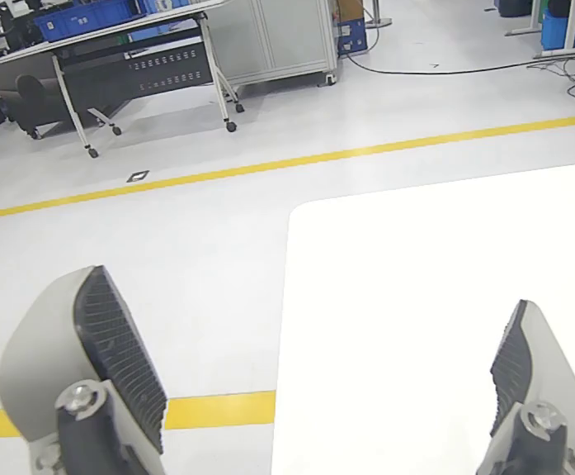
what depth is the spot at x=256, y=250 at
I need it in metres.
~1.69 metres
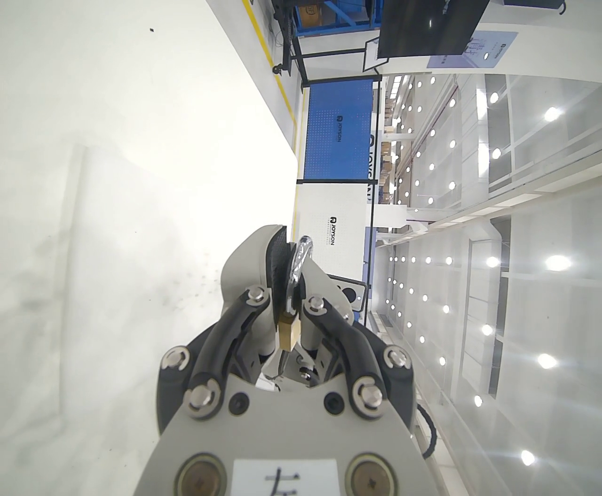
what depth is the spot at x=56, y=99 at
I need it in metres.
~0.13 metres
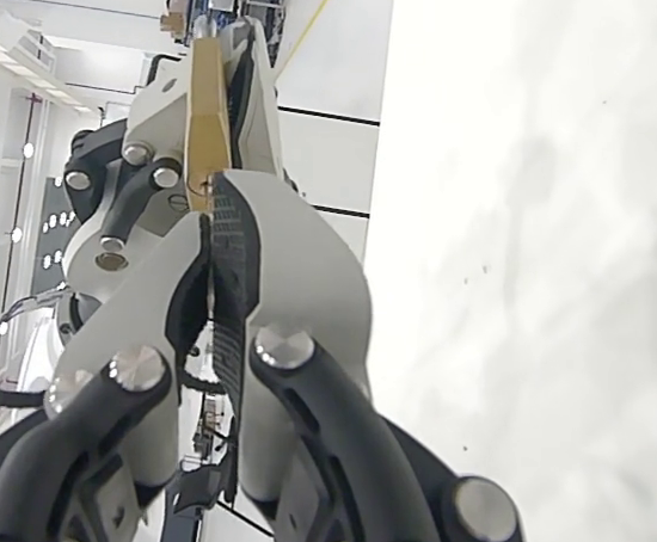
what depth is the spot at x=479, y=441 at
I need it in metres.
~0.34 metres
